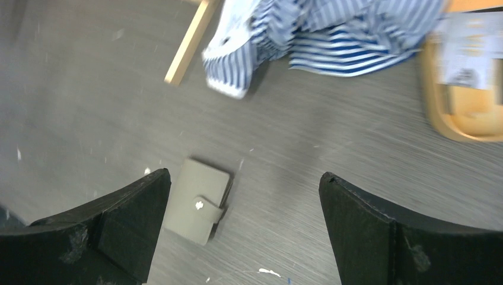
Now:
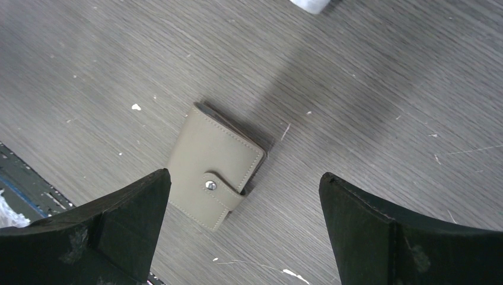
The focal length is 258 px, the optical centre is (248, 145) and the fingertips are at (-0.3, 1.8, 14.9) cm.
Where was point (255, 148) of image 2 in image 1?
[225, 173]
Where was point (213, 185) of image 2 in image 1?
[201, 204]
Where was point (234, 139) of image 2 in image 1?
[211, 171]
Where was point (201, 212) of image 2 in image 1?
[193, 230]
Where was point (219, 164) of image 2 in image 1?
[203, 190]
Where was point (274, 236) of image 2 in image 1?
[247, 241]
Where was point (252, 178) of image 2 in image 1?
[227, 197]
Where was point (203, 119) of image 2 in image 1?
[191, 164]
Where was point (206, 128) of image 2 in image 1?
[193, 169]
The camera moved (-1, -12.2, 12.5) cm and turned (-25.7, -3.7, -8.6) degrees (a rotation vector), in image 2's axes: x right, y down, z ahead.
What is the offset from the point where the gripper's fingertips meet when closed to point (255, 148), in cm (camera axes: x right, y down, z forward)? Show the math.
Match in image 1: (225, 173)
Lens distortion: small
With the camera's turn undone = (225, 173) rotated by (25.7, 3.7, 8.6) degrees = (246, 51)
Parallax in y = 51 - 148 = -97 px
Pixels from centre = 51 - 145 = -94 px
Depth = (focal length · move down - pixels from centre · move ahead) / parallax = (258 · (-12.2) - (-94) · 12.5) / (-97) = (-3147.6 - (-1175)) / (-97) = -1972.6 / (-97) = 20.3 cm
Right of the camera = (x - centre x) · depth / focal length = (255 - 248) · 20.3 / 258 = 0.6 cm
Down from the camera = (y - centre y) · depth / focal length = (148 - 145) · 20.3 / 258 = 0.2 cm
From the fingertips = (right, down, depth) - fingertips = (0.6, 0.2, 20.3) - (-0.3, 1.8, 14.9) = (0.9, -1.6, 5.4) cm
Would closing now pinch that exact spot? no
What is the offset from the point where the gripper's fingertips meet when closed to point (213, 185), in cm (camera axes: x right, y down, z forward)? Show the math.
Match in image 1: (201, 204)
Lens distortion: small
With the camera's turn undone = (201, 204) rotated by (25.7, 3.7, 8.6) degrees = (219, 80)
Parallax in y = 80 - 185 = -105 px
Pixels from centre = 80 - 145 = -65 px
Depth = (focal length · move down - pixels from centre · move ahead) / parallax = (258 · (-12.2) - (-65) · 12.5) / (-105) = (-3147.6 - (-812.5)) / (-105) = -2335.1 / (-105) = 22.2 cm
Right of the camera = (x - centre x) · depth / focal length = (213 - 248) · 22.2 / 258 = -3.0 cm
Down from the camera = (y - centre y) · depth / focal length = (185 - 145) · 22.2 / 258 = 3.4 cm
From the fingertips = (right, down, depth) - fingertips = (-3.0, 3.4, 22.2) - (-0.3, 1.8, 14.9) = (-2.7, 1.6, 7.3) cm
Would closing now pinch that exact spot? no
